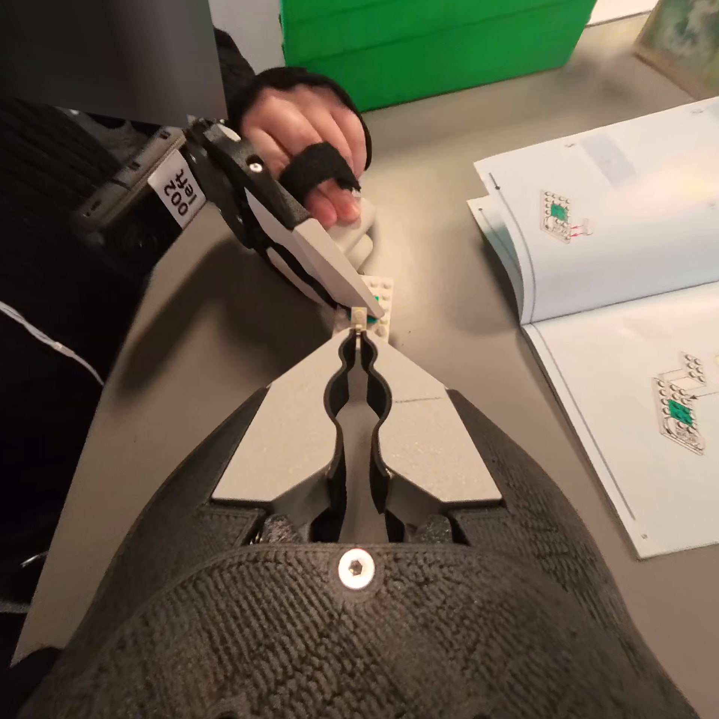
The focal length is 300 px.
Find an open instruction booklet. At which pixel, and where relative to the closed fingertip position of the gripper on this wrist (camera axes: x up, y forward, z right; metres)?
(622, 291), offset (0.028, 0.032, 0.162)

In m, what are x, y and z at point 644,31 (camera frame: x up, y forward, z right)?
(0.318, 0.292, 0.276)

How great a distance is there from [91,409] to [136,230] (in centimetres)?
13.0

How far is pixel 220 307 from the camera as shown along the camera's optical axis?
23.0 cm

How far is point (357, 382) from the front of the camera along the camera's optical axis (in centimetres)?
19.2

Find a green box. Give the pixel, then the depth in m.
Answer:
(428, 46), 0.276 m

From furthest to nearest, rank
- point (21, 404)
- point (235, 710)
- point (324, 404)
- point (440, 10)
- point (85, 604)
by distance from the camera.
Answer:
point (440, 10)
point (21, 404)
point (85, 604)
point (324, 404)
point (235, 710)

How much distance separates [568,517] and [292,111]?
21.7 cm

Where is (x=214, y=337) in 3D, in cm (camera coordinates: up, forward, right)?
(1.6, 21.9, -10.6)

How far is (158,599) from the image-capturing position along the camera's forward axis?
0.047 m

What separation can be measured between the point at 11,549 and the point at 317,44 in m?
0.499

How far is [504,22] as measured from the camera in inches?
10.58

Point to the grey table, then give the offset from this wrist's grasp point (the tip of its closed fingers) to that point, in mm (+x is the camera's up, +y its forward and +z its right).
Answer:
[447, 233], offset (85, 82, 69)

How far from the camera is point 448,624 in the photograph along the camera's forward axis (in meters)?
0.044

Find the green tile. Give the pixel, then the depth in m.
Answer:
(372, 320), 0.172 m

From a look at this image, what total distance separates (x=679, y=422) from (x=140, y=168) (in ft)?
1.092

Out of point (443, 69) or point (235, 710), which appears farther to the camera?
point (443, 69)

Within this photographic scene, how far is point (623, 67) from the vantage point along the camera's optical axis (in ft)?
0.981

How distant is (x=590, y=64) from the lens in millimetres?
308

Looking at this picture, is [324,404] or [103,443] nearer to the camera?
[324,404]

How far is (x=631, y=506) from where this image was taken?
0.479 feet
